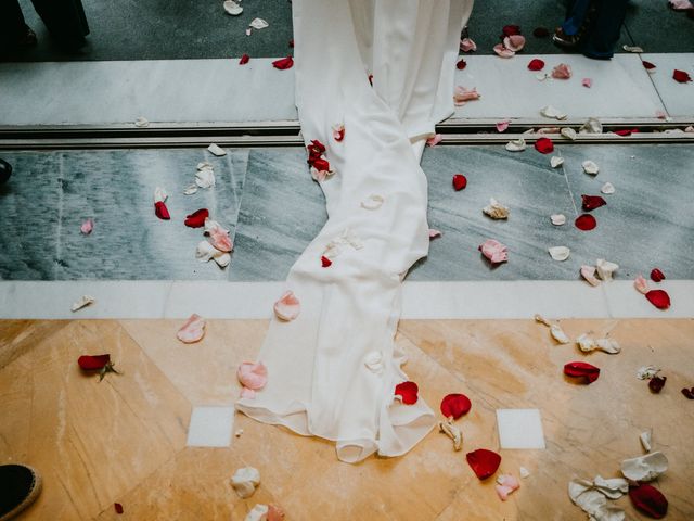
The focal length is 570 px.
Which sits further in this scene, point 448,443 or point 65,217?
point 65,217

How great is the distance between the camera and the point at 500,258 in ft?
5.61

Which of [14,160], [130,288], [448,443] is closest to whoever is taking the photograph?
[448,443]

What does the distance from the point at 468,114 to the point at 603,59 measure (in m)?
0.65

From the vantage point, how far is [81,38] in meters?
2.38

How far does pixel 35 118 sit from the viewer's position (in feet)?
7.11

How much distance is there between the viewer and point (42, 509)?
4.45ft

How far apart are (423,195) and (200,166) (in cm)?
79

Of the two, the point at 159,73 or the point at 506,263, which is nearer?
the point at 506,263

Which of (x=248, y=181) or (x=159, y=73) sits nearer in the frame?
(x=248, y=181)

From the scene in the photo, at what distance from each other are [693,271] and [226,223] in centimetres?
144

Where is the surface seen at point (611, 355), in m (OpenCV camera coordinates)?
(0.71, 0.26, 1.54)

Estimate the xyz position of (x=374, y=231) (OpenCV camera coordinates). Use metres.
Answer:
(0.08, -0.08, 1.66)

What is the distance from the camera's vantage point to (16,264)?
1796mm

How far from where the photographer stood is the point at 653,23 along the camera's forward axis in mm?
2416

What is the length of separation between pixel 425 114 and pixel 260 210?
668 millimetres

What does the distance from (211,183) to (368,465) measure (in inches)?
42.1

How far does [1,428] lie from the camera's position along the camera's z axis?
147 centimetres

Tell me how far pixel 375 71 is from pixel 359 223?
1.80 ft

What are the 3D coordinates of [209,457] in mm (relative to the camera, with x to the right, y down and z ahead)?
(-341, 489, 1414)

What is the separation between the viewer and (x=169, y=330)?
1.62 m

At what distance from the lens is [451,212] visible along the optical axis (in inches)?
72.4

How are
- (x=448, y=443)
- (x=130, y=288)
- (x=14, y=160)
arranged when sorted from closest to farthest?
(x=448, y=443) < (x=130, y=288) < (x=14, y=160)
